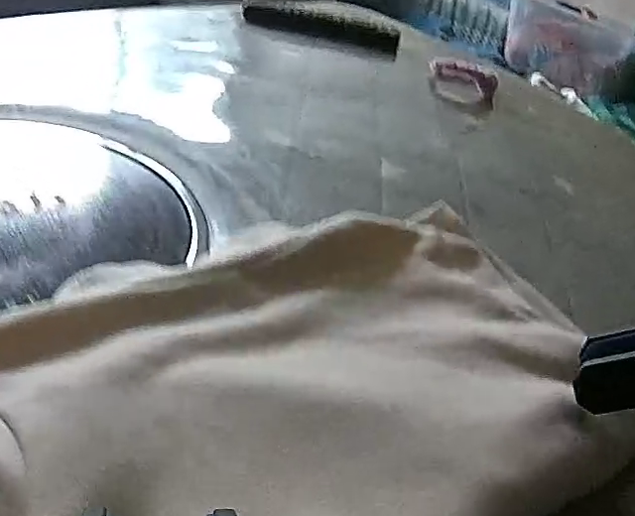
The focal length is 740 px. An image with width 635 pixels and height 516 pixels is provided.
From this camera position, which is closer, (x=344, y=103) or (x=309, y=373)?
(x=309, y=373)

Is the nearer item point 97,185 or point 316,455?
point 316,455

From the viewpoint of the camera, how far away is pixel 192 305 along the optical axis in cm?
27.2

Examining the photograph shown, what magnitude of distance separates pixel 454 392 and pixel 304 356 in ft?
0.179

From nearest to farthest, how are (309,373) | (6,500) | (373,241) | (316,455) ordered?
1. (6,500)
2. (316,455)
3. (309,373)
4. (373,241)

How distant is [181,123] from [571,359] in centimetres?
29.5

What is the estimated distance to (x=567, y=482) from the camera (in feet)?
0.773

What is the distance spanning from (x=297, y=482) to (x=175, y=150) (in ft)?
0.910

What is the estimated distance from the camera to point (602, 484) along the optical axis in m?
0.267

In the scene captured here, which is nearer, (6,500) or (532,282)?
(6,500)

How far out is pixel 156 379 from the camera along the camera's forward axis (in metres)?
0.226

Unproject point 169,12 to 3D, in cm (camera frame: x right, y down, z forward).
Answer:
(-14.5, -26.1, 73.7)

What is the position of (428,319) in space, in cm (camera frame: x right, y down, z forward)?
(4.5, 2.4, 29.5)

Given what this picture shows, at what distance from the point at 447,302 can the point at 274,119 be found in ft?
0.795

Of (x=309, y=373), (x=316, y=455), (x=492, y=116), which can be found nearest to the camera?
(x=316, y=455)

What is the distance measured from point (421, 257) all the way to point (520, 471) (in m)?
0.128

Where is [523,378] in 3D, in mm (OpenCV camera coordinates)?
(80, 43, 273)

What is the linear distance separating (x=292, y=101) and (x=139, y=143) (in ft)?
0.499

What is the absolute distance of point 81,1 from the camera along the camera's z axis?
6.448ft

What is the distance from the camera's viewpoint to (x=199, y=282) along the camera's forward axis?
0.279 metres

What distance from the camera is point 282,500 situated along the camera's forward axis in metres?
0.197

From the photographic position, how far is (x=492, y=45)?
7.500 ft

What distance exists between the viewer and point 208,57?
2.030 feet
